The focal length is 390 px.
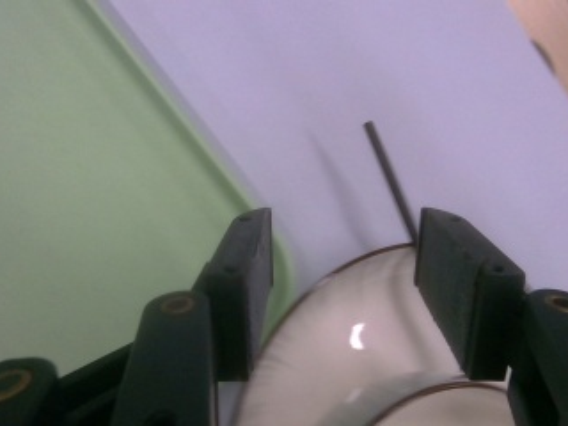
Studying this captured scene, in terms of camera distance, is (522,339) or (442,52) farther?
(442,52)

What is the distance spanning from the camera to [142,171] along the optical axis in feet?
0.574

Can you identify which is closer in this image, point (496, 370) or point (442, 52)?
point (496, 370)

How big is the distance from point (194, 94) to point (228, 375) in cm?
14.7

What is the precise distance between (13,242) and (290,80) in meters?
0.144

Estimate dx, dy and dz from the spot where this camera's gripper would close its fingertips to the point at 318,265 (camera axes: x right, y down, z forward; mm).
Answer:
(1, 20, 80)

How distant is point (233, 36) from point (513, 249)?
199mm

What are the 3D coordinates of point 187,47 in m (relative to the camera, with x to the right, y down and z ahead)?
(-0.047, -0.081, 0.191)

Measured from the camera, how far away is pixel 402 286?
0.589 feet

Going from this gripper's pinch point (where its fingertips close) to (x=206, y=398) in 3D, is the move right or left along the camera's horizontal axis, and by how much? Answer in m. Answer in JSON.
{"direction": "left", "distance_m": 0.026}

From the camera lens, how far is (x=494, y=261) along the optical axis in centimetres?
7.1

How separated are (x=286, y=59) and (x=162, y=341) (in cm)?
17.6

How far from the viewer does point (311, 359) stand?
0.547ft

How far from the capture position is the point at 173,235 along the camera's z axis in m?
0.174

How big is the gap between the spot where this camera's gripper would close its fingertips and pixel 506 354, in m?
0.053

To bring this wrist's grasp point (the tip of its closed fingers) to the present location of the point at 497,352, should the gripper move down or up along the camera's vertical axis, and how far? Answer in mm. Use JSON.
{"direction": "down", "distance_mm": 20}

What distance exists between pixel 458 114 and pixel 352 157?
7.8 centimetres

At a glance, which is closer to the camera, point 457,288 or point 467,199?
point 457,288

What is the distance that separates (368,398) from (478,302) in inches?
4.72

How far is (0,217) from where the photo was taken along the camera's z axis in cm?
16.0

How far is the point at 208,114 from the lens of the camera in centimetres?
18.8

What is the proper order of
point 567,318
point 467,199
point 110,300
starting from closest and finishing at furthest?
1. point 567,318
2. point 110,300
3. point 467,199

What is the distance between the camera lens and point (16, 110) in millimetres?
167

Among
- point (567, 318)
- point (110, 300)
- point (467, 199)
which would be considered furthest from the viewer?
point (467, 199)

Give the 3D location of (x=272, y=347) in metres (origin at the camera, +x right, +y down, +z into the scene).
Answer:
(-0.005, 0.056, 0.162)

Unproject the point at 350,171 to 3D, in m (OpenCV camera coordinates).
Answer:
(0.036, -0.022, 0.204)

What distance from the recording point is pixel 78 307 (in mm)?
162
